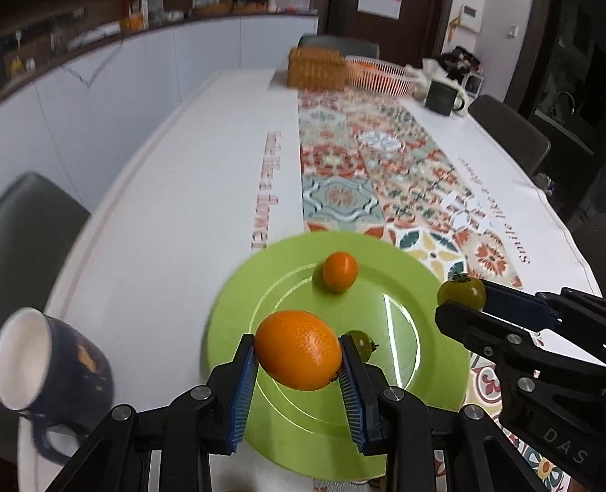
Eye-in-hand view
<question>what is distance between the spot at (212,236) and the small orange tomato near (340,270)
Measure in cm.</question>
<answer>14.6 centimetres</answer>
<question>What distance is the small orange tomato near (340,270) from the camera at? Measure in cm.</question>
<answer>22.8 centimetres</answer>
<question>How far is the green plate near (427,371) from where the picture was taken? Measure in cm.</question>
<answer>19.2 centimetres</answer>
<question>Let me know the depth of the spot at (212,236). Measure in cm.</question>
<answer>28.6 centimetres</answer>
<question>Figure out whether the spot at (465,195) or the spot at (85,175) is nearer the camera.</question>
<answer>The spot at (465,195)</answer>
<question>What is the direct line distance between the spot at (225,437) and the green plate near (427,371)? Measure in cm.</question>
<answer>19.1 centimetres</answer>
